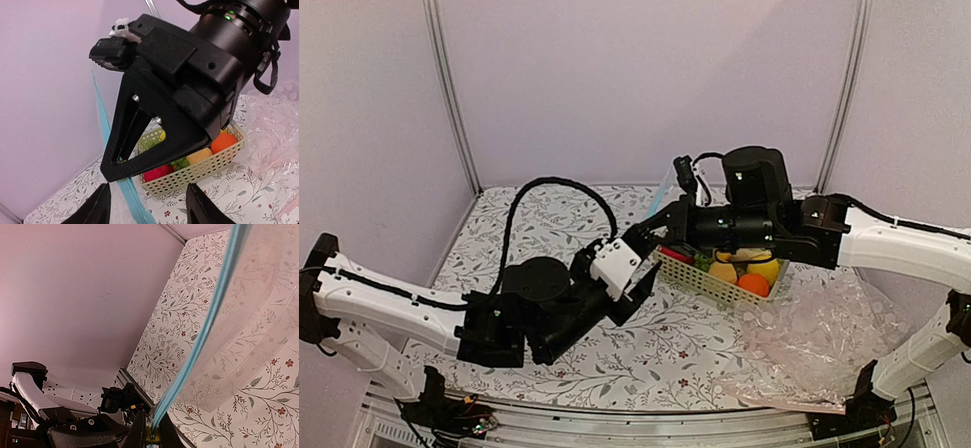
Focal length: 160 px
Prompt: What's the depth of the spot at <177, 249> in this frame?
Response: 74.2 centimeters

Prompt: What's the depth of the zip-top bag at <247, 331> in this frame?
Response: 33.3 centimeters

Prompt: What's the depth of the spot at <78, 256> in this frame?
Response: 53.5 centimeters

Prompt: What's the depth of the spot at <189, 339> in this frame?
Response: 47.8 centimeters

